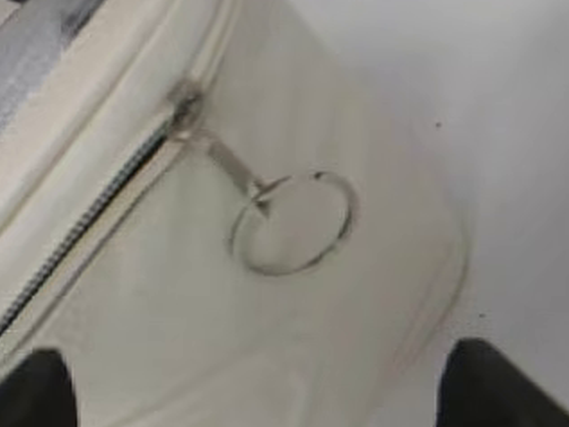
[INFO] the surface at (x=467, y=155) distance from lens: 24.4 centimeters
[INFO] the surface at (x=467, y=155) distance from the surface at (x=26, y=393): 16.8 centimeters
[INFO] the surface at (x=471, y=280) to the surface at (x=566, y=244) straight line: 2.5 centimeters
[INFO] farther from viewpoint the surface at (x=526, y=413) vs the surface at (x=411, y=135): the surface at (x=411, y=135)
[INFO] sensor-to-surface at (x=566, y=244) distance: 22.0 centimeters
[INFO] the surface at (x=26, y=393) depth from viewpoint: 10.1 centimeters
